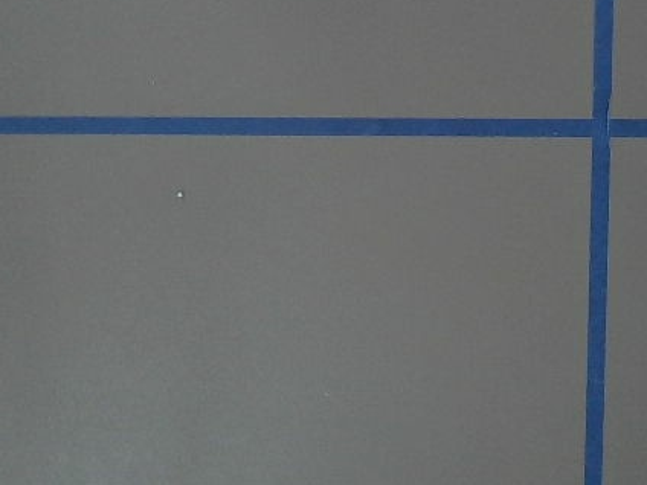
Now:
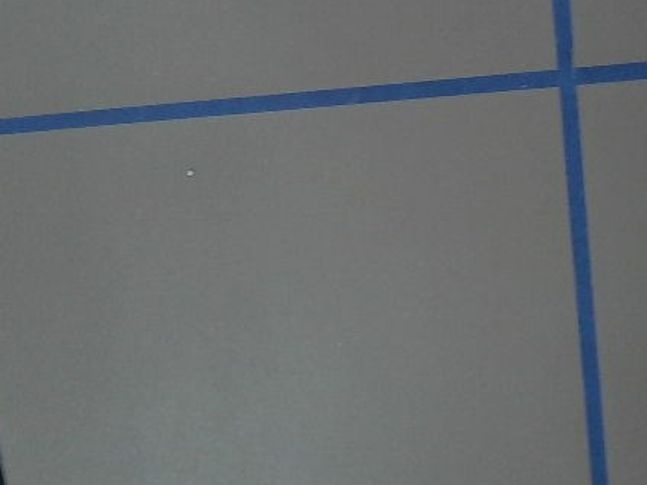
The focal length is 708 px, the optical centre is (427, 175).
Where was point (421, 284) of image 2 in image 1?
[426, 334]
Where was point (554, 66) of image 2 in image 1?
[589, 115]
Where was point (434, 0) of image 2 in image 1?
[468, 34]
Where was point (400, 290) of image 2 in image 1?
[403, 339]
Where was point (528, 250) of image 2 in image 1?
[544, 306]
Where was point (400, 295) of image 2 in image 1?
[402, 343]
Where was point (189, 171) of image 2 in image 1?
[181, 192]
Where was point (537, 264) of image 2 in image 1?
[552, 322]
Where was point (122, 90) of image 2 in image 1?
[113, 97]
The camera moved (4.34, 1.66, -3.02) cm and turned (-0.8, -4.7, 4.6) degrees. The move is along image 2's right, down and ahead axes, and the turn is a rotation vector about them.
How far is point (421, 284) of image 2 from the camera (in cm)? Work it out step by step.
Match in image 1: (426, 334)
Lens distortion: small
Corrected for the turn = (426, 334) rotated by (0.8, 4.7, -4.6) degrees = (496, 321)
Shift in x = 496 − 421 = 75 px
Pixels from centre = 496 − 427 = 69 px
Depth = (focal length × move right − pixels from centre × move ahead) ÷ shift = (708 × 4.34 − 69 × (-3.02)) ÷ 75 = (3072.72 − (-208.38)) ÷ 75 = 3281.1 ÷ 75 = 43.7 cm
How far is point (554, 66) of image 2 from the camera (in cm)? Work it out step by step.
Match in image 1: (589, 115)
Lens distortion: small
Corrected for the turn = (589, 115) rotated by (0.8, 4.7, -4.6) degrees = (646, 88)
Shift in x = 646 − 554 = 92 px
Pixels from centre = 646 − 427 = 219 px
Depth = (focal length × move right − pixels from centre × move ahead) ÷ shift = (708 × 4.34 − 219 × (-3.02)) ÷ 92 = (3072.72 − (-661.38)) ÷ 92 = 3734.1 ÷ 92 = 40.6 cm
